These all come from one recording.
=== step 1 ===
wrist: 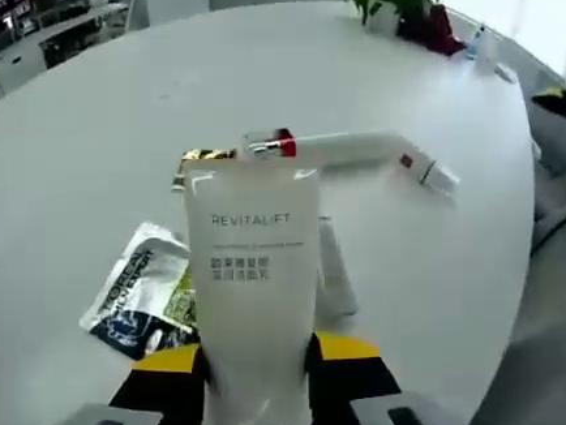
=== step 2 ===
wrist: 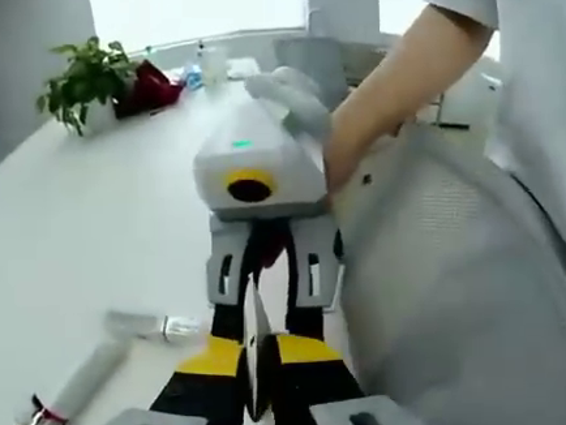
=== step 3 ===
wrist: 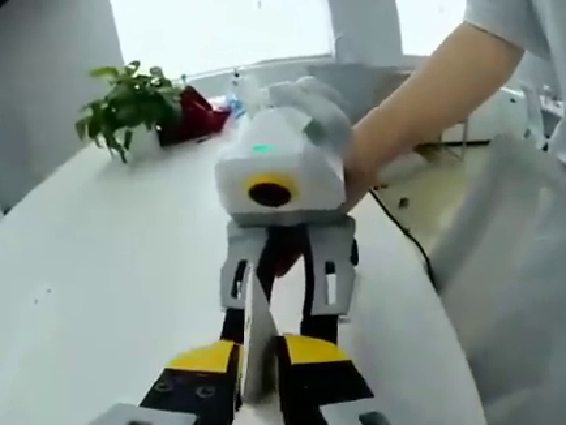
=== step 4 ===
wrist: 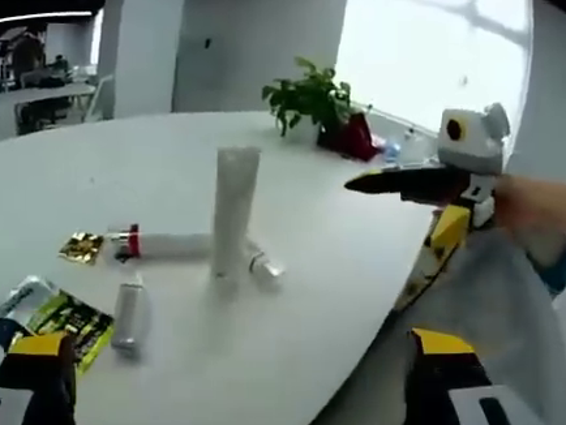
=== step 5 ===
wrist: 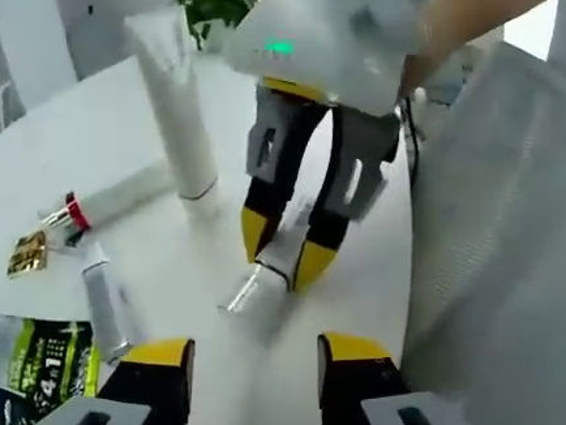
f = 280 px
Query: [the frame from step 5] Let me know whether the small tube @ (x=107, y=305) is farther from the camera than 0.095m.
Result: Yes.
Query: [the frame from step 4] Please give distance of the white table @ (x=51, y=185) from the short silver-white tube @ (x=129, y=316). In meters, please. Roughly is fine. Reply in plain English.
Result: The vector from the white table @ (x=51, y=185) to the short silver-white tube @ (x=129, y=316) has a length of 0.44m.
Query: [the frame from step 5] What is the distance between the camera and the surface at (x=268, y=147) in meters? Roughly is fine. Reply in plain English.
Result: Relative to the camera, the surface at (x=268, y=147) sits at a depth of 0.17m.
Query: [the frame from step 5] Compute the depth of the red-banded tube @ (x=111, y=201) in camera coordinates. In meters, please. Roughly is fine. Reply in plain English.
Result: As far as I can tell, the red-banded tube @ (x=111, y=201) is 0.25m from the camera.
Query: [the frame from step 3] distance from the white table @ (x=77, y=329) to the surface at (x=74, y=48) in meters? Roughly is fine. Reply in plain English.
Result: The white table @ (x=77, y=329) and the surface at (x=74, y=48) sit about 2.59m from each other.
